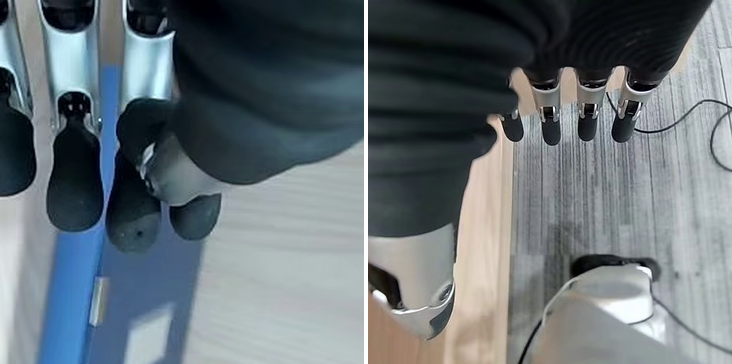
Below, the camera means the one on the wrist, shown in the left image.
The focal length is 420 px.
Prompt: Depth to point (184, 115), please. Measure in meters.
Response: I'd estimate 0.082 m.

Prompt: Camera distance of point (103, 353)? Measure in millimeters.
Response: Roughly 274 mm.

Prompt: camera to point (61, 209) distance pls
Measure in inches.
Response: Close to 4.3 in.

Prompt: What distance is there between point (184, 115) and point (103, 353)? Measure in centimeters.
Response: Best guess: 23.8 cm.

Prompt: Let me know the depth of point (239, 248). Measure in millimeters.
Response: 469 mm or so.

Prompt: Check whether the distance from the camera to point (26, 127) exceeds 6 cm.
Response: yes

